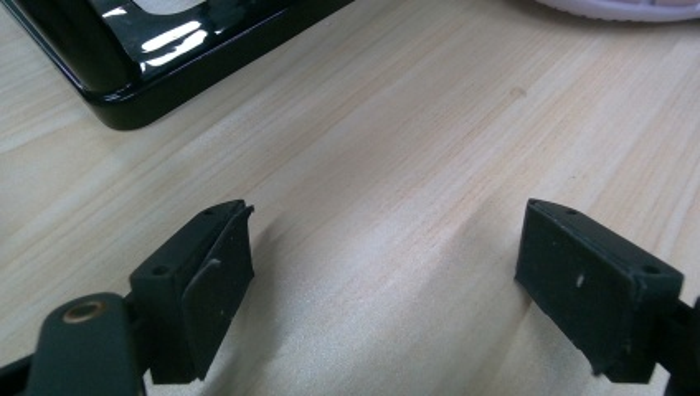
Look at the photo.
> What's the camera's distance to point 126,80, in m?
0.119 m
> From the camera, how far is point 610,88, in m?
0.142 m
> Point 243,68 vs point 636,203, which is nearer the lens?
point 636,203
> Give the 3D distance separating point 334,111 and point 610,88. Answer in m.
0.110 m
